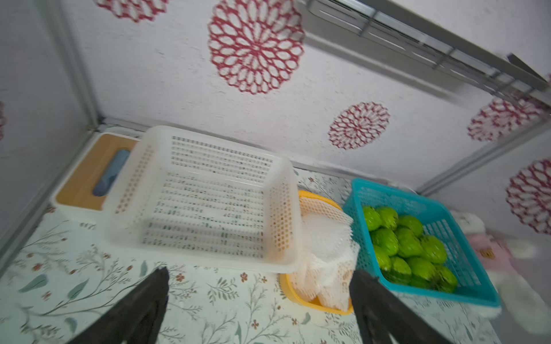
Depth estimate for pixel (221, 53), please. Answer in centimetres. About 43.1cm.
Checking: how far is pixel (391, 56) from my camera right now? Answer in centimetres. Estimated at 43.1cm.
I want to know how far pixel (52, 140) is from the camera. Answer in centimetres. Looks like 42.6cm.
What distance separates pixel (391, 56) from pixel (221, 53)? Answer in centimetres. It's about 38.1cm.
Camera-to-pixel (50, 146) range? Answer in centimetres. Around 42.3cm.
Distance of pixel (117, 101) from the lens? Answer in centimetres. Somewhere near 52.4cm.
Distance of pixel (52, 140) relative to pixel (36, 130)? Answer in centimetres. roughly 4.3cm
